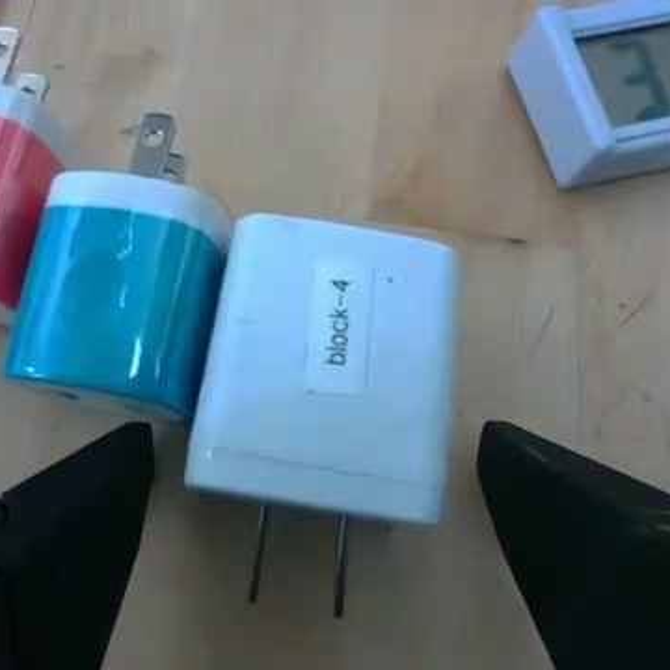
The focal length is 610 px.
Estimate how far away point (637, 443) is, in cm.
11.4
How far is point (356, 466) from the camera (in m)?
0.084
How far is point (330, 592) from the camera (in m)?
0.105
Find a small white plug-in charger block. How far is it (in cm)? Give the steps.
Pixel: (322, 425)
Edge pixels: (310, 507), (357, 228)
Span in pixels = sqrt((357 - 310)^2 + (507 - 228)^2) = 283 px
Physical span ≈ 4.2 cm
Distance from the camera = focal length * physical span / span in pixels = 610 * 4.2 / 283 = 9.1 cm
